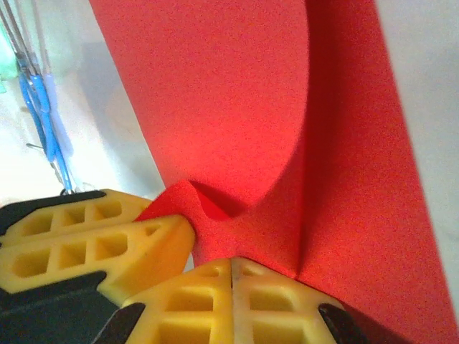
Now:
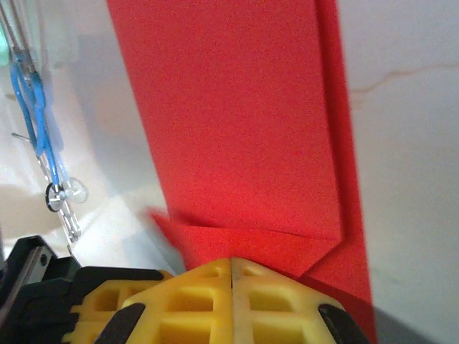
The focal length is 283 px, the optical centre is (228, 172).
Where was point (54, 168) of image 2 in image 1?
[65, 173]
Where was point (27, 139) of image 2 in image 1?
[41, 148]
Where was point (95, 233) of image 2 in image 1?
hidden
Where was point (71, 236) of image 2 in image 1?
hidden
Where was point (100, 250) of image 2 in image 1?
hidden
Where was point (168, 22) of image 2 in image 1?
out of view
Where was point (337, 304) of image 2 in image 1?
on the gripper
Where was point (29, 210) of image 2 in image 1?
hidden
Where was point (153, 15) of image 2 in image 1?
out of view
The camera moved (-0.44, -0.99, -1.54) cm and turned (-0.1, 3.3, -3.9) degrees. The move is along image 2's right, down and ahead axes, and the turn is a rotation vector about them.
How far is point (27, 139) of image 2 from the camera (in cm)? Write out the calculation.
Same point in image 1: (41, 148)
Lens distortion: small
With the camera's turn undone = (41, 148) rotated by (0.1, -3.3, 3.9) degrees = (19, 133)
Parallax in x = 19 - 27 = -8 px, too small to triangulate
Depth ≈ 52.6 cm
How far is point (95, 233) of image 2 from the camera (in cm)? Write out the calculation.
Same point in image 1: hidden, so can't triangulate
Depth ≈ 34.2 cm
